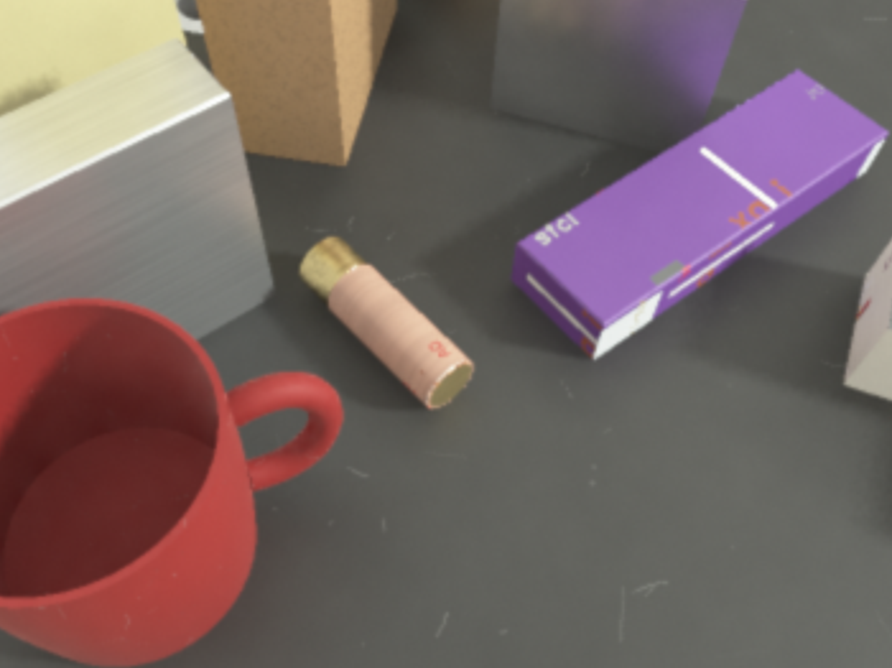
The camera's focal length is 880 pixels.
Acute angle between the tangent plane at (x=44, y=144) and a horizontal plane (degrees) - 0 deg
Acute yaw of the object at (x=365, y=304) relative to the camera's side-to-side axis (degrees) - 48 deg
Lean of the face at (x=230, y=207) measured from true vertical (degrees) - 0 deg
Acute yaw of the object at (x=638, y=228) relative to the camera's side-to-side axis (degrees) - 38 deg
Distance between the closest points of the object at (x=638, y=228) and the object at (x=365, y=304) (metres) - 0.040 m
